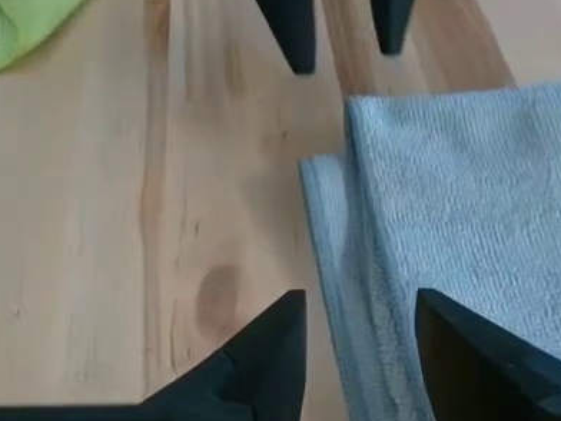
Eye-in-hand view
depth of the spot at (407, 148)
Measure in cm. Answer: 20.5 cm.
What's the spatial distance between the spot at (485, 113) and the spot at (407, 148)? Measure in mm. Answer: 40 mm.
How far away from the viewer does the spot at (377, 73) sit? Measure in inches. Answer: 9.4 in.
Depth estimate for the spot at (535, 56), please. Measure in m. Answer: 0.233 m.
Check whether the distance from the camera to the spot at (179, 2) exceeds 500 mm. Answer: No.
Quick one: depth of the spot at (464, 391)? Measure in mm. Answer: 75 mm.
